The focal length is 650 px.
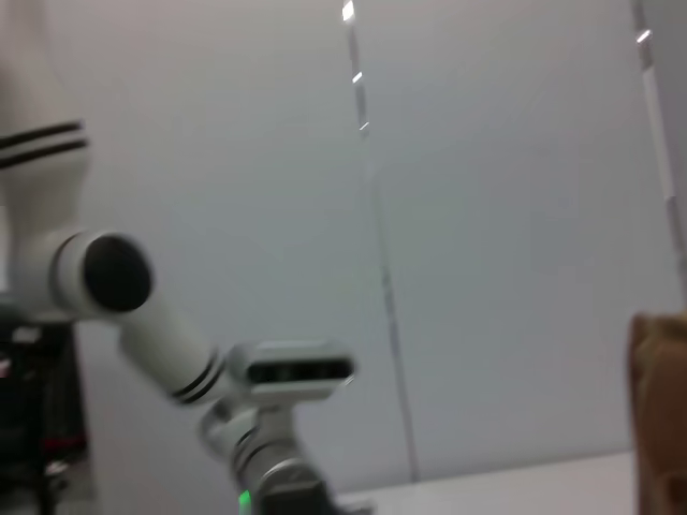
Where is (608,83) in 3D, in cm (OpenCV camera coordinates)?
(36.9, -25.2, 94.1)

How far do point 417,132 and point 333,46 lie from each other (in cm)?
17.1

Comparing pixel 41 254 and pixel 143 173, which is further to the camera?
pixel 143 173

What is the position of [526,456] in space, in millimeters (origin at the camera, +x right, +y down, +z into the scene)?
(252, 283, 938)

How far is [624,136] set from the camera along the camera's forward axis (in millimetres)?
942

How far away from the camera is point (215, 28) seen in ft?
3.047

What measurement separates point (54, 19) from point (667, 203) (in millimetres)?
908

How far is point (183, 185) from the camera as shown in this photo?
92.1 centimetres

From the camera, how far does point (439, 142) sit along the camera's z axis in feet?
3.072

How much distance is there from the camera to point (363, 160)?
933mm

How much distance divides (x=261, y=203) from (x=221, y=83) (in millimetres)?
179

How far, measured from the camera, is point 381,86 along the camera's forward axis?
3.067 ft

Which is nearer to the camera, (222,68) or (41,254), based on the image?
(41,254)

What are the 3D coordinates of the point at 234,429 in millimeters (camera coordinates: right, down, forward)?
(-103, 151, 578)

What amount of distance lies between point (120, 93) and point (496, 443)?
2.386ft

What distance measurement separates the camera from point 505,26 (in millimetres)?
938

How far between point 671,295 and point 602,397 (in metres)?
0.178

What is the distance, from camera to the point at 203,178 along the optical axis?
922 millimetres

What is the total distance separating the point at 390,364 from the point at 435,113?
0.367 metres

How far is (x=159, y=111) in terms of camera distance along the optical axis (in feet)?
3.020
